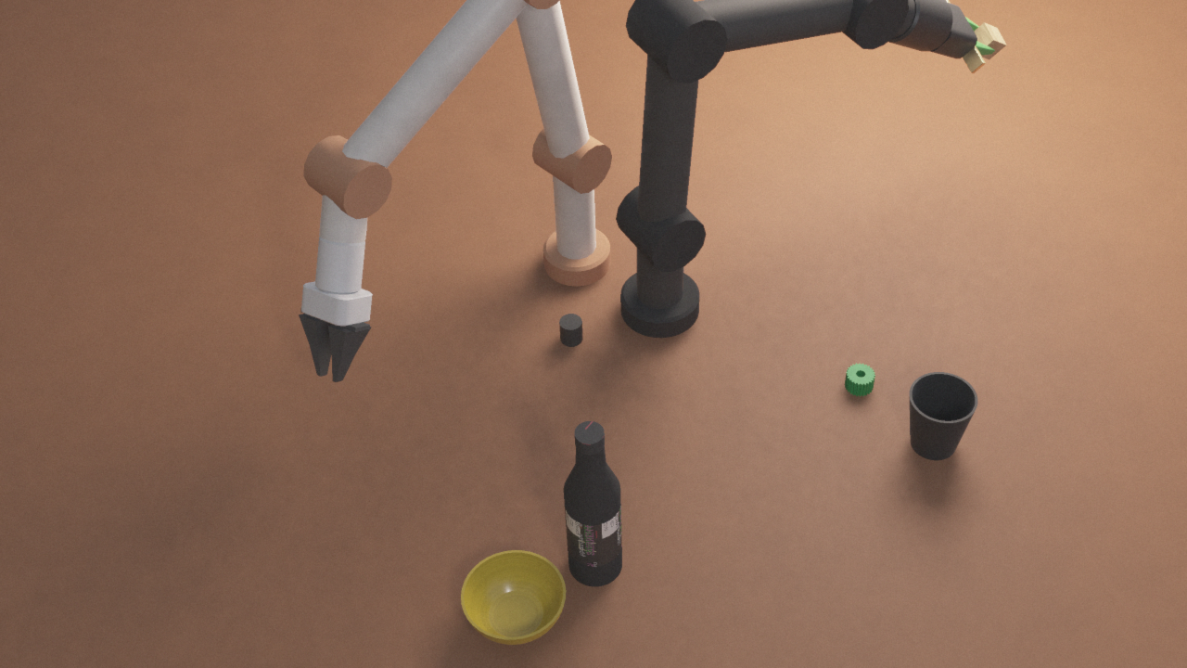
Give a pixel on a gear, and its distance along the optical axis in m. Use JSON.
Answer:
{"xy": [860, 379], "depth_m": 1.764}

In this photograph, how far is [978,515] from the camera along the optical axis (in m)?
1.649

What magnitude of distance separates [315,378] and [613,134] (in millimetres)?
604

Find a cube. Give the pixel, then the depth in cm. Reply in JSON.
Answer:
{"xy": [989, 39], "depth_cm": 186.5}

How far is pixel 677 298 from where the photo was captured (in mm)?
1837

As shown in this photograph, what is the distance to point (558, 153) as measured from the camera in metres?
1.774

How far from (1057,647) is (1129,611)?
0.095 m

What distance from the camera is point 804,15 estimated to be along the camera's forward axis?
1622mm

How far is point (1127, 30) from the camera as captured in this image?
2.276 metres

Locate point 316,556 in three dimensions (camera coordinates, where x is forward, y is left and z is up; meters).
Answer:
(1.636, 0.312, -0.251)

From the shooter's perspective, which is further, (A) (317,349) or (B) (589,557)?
(A) (317,349)

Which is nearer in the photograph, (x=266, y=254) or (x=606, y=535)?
(x=606, y=535)

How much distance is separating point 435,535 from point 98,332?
1.869 ft

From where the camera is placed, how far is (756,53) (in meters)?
2.262

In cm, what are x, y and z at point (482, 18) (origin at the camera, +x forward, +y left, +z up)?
(156.1, 11.9, 34.0)

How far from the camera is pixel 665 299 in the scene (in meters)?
1.827

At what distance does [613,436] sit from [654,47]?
47.1 centimetres

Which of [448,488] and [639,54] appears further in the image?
[639,54]

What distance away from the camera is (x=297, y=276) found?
194.8 centimetres
